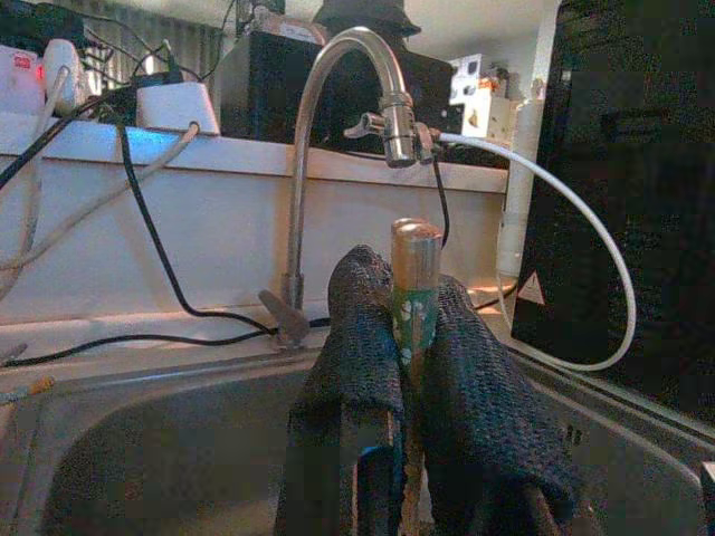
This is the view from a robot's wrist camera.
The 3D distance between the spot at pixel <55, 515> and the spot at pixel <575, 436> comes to 46.8 cm.
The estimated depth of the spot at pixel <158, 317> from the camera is 50.2 cm.
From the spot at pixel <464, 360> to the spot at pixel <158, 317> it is 49.8 cm.
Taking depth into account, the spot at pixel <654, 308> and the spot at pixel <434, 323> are 50.5 cm apart.
